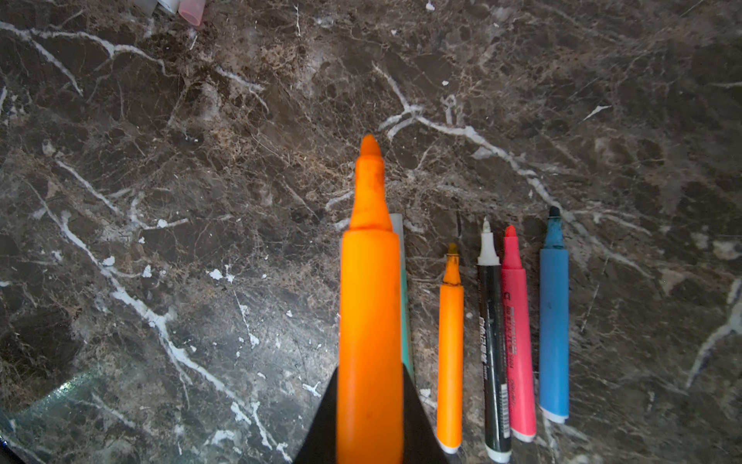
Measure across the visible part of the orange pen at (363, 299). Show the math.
Real size ~ 1.5 cm
Opposite edges: (340, 299), (400, 299)
Apparent size = 400 - 340 = 60 px
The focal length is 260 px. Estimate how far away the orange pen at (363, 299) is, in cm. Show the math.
Depth = focal length * real size / apparent size = 260 * 1.5 / 60 = 6.5 cm
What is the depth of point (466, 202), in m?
0.183
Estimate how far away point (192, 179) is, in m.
0.214
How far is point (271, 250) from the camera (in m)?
0.201
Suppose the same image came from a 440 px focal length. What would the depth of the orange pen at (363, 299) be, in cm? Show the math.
Depth = focal length * real size / apparent size = 440 * 1.5 / 60 = 11.0 cm
